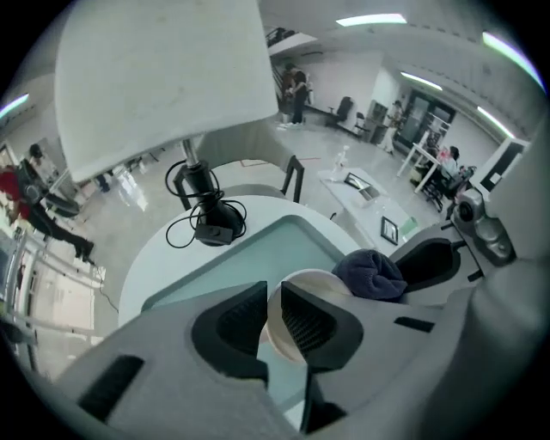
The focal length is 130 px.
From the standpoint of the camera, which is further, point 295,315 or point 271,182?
point 271,182

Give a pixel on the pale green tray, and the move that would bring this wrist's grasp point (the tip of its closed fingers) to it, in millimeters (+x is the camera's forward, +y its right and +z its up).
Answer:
[257, 250], offset (114, -39, -2)

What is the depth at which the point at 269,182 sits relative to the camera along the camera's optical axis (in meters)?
1.404

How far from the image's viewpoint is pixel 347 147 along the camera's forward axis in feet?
2.027

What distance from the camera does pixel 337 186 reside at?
762mm

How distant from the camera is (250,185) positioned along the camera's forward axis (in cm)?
67.4

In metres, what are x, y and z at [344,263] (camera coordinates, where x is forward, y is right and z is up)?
(0.109, 0.064, -0.041)

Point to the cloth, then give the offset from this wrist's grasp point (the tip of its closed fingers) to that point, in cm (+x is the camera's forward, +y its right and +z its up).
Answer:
[369, 273], offset (-3.0, 6.2, 1.3)

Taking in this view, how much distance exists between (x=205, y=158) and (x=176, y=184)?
0.730ft

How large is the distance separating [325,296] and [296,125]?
381.2cm

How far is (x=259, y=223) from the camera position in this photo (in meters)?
0.257

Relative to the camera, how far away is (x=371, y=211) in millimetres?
648

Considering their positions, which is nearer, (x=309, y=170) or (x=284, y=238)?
(x=284, y=238)

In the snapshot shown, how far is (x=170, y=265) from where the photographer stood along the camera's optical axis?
0.184 metres

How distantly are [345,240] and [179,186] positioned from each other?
1.796ft

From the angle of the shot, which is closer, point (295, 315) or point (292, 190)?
point (295, 315)

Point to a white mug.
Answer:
[320, 281]

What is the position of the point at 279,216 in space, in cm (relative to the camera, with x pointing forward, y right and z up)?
(25.6, 0.9, 0.4)

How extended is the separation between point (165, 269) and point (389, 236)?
0.860 meters

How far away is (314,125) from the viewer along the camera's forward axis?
329.1cm
